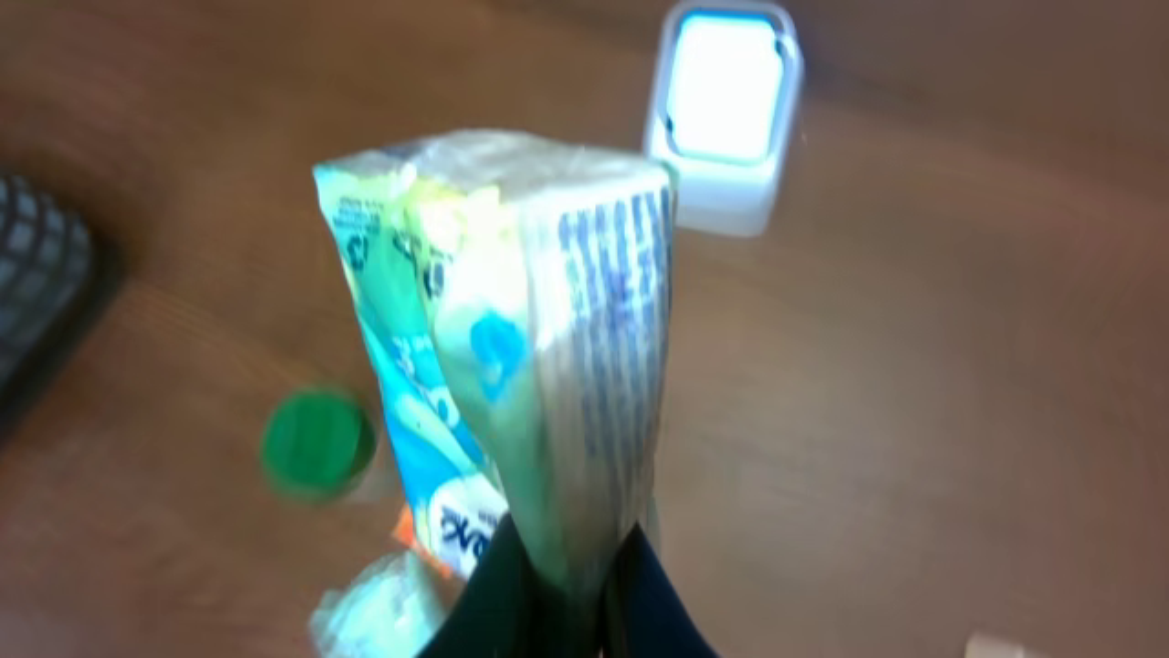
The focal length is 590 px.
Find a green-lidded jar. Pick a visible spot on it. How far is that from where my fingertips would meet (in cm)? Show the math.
Where the fingertips would meet: pixel (578, 544), depth ≈ 9.5 cm
Green-lidded jar: pixel (318, 435), depth ≈ 36.2 cm
Ahead = object depth - fingertip depth = 36.2 - 9.5 = 26.7 cm
Right of the fingertips ≈ -16.0 cm
Down from the fingertips ≈ 3.2 cm
Straight-line distance = √(ahead² + right² + down²) = √(26.7² + (-16.0)² + 3.2²) = 31.3 cm
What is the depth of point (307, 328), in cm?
48.3
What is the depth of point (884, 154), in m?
0.441
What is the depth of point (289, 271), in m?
0.502
